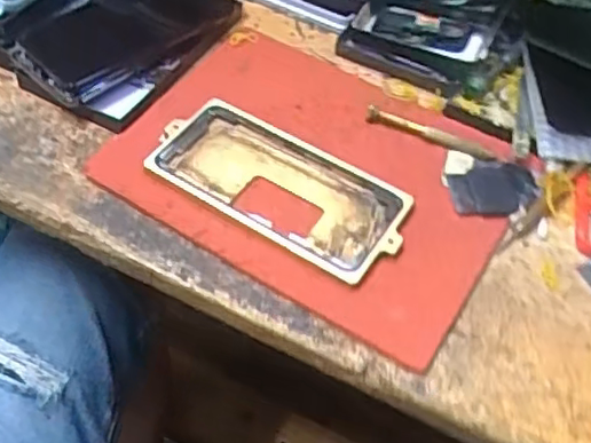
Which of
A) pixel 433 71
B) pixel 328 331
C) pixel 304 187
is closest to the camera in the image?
pixel 328 331

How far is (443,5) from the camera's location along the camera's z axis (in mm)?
555

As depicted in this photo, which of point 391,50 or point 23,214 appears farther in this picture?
point 391,50

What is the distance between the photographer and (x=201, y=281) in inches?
16.96

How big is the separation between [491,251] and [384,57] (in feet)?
0.60

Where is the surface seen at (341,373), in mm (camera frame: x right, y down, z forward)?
(26, 87, 416)

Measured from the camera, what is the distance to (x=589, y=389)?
41.6 cm

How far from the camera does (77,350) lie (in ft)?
1.70

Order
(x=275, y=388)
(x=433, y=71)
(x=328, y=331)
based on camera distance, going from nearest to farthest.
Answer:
(x=328, y=331)
(x=433, y=71)
(x=275, y=388)

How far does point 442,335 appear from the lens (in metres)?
0.42

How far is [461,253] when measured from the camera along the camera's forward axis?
45.3 cm

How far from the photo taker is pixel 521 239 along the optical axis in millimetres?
477

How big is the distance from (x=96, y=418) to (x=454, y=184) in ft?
1.02

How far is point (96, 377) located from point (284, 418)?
491 mm

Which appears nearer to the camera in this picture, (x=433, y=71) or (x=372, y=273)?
(x=372, y=273)

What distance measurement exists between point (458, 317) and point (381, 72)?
219 mm

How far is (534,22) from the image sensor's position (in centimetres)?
59.6

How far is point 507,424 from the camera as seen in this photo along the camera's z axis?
39.8cm

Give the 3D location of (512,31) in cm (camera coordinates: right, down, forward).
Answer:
(17.3, -15.3, 60.0)

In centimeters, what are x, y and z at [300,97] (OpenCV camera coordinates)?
(0.3, -9.2, 53.6)

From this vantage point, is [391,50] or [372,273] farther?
[391,50]

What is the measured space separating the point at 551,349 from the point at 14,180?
347 millimetres

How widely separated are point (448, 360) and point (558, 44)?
1.053ft
